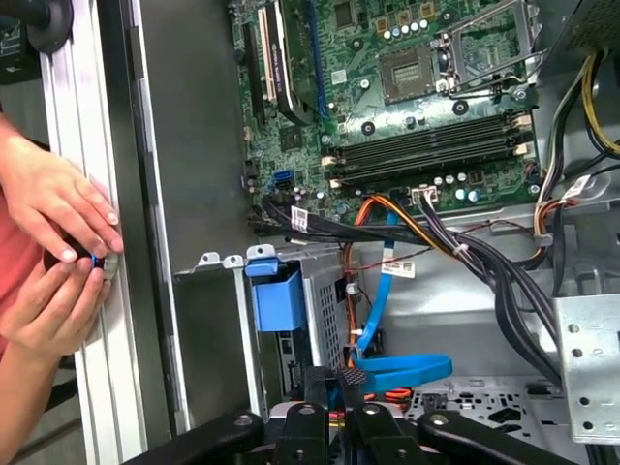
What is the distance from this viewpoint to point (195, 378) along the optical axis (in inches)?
9.93

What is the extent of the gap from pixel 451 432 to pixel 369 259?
0.237 m

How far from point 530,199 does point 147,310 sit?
0.916 feet

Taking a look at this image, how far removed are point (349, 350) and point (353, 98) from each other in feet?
0.696

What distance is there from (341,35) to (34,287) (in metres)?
0.397

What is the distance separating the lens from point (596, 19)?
21.8cm

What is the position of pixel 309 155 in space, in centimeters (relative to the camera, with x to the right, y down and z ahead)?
(0.2, -7.4, 35.1)

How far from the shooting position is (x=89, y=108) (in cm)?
47.5

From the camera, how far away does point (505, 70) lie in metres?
0.289

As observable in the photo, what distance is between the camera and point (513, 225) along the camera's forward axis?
29.5 cm

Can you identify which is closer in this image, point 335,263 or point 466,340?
point 335,263

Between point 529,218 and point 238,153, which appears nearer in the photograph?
point 529,218

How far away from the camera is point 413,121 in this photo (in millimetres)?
314

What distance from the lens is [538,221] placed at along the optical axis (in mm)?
271

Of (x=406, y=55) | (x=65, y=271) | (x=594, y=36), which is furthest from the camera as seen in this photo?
(x=65, y=271)

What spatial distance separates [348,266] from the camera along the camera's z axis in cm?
28.5

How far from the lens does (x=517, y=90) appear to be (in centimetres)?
29.1

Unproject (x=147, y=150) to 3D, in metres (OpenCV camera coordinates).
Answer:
(-0.095, -0.051, 0.227)

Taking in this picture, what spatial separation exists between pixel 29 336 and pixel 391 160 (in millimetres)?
414

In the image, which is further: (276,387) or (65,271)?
(65,271)

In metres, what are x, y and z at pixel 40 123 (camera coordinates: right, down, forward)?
(-1.170, -0.496, 1.663)

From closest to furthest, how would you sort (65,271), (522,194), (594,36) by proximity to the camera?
(594,36)
(522,194)
(65,271)

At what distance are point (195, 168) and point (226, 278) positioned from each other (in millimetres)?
95
